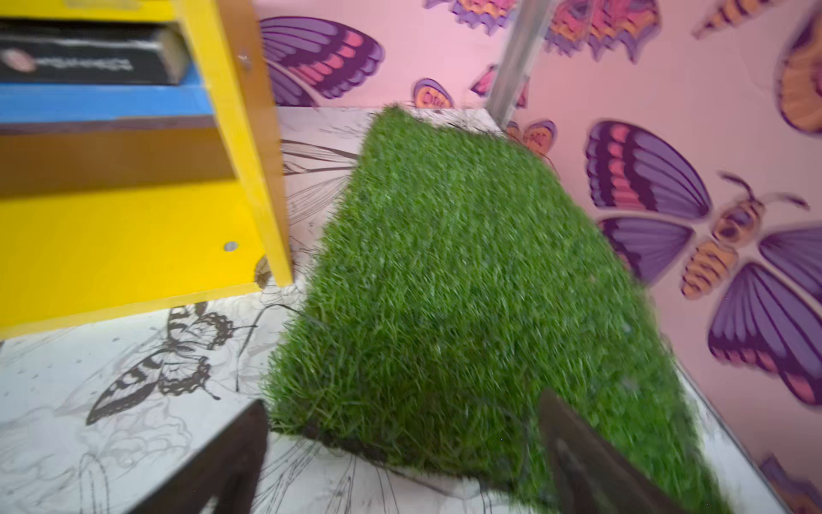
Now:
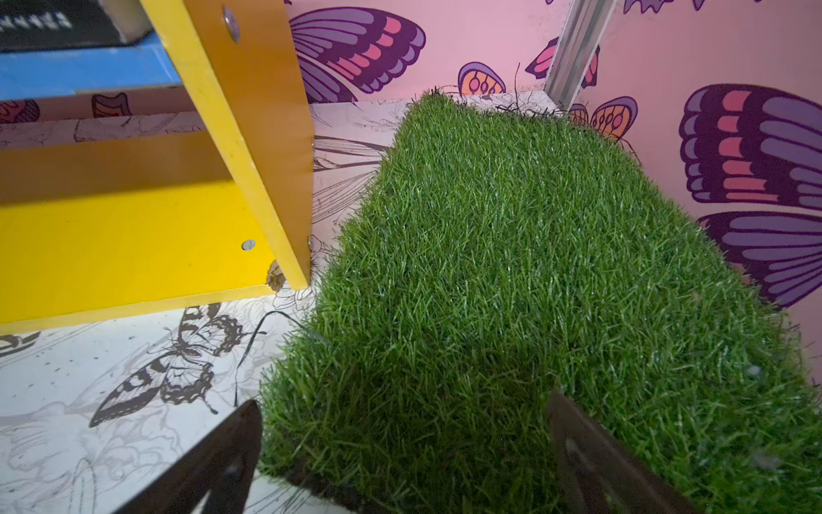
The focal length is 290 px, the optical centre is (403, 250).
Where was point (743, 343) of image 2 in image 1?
[621, 310]
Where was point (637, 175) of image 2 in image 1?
[556, 187]
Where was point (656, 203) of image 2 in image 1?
[569, 209]
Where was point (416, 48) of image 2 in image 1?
[375, 61]
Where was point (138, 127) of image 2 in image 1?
hidden
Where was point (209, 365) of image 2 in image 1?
[205, 358]
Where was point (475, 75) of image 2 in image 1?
[428, 90]
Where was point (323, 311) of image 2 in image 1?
[319, 301]
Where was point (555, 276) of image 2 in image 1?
[498, 267]
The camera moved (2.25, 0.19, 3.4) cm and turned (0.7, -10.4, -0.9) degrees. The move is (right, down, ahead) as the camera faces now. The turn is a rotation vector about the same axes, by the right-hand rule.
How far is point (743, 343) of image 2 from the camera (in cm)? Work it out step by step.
Same point in image 1: (621, 310)
Lens distortion: small
With the camera's turn undone = (621, 310) rotated by (-0.7, 10.4, 0.9) degrees = (717, 329)
Parallax in x = 717 − 743 = -26 px
Pixels from centre = 717 − 403 = 314 px
Depth = (focal length × move right − pixels from centre × move ahead) ÷ parallax = (290 × 2.25 − 314 × 3.4) ÷ (-26) = (652.5 − 1067.6) ÷ (-26) = -415.1 ÷ (-26) = 16.0 cm
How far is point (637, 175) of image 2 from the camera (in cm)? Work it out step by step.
Same point in image 1: (556, 187)
Lens distortion: small
With the camera's turn undone = (556, 187) rotated by (-0.7, 10.4, 0.9) degrees = (632, 186)
Parallax in y = 186 − 175 = 11 px
Pixels from centre = 186 − 250 = -64 px
Depth = (focal length × move down − pixels from centre × move ahead) ÷ parallax = (290 × 0.19 − (-64) × 3.4) ÷ 11 = (55.1 − (-217.6)) ÷ 11 = 272.7 ÷ 11 = 24.8 cm
